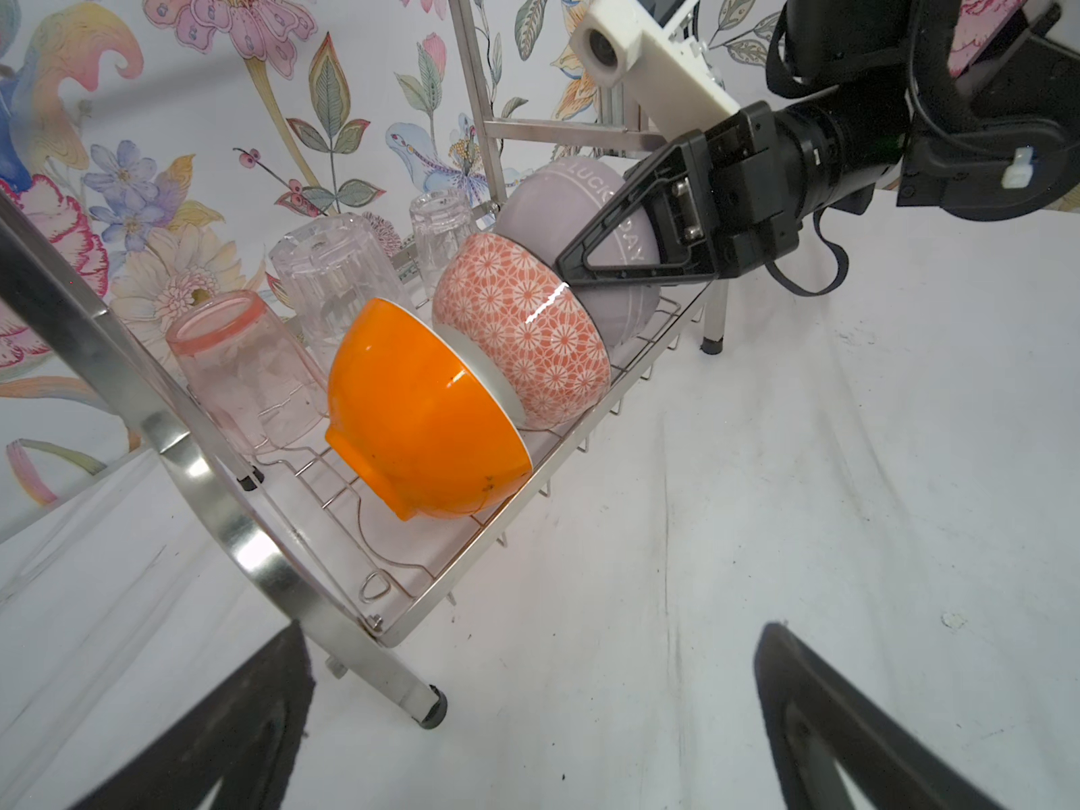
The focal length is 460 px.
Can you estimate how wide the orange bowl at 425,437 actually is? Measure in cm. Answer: 6.5 centimetres
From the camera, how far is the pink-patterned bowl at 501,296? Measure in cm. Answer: 21.6 centimetres
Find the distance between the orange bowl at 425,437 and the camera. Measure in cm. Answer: 18.8 centimetres
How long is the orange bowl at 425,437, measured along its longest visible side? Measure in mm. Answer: 98 millimetres
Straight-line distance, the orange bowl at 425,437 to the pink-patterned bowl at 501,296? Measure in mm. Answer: 72 millimetres
